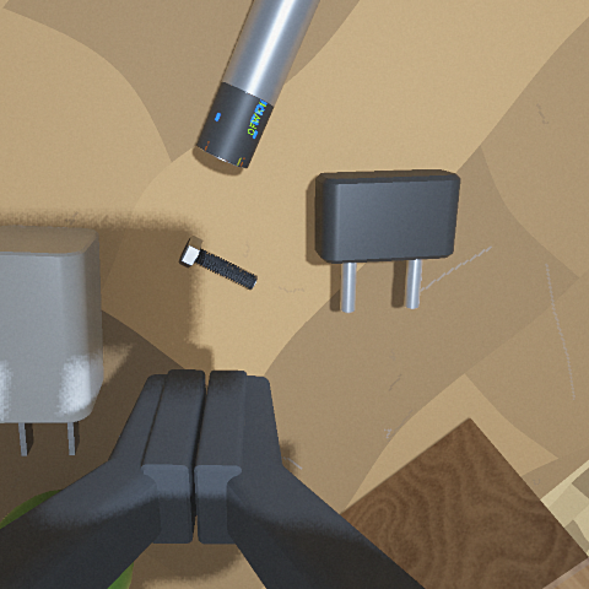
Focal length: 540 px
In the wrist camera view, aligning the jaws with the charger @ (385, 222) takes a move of 42 millimeters right and 20 millimeters up.
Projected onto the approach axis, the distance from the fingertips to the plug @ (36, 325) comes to 26 millimeters.
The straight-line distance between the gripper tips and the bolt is 53 millimeters.
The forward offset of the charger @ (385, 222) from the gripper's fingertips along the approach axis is 49 millimeters.
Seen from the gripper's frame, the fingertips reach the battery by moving 9 millimeters right, 54 millimeters up and 52 millimeters forward.
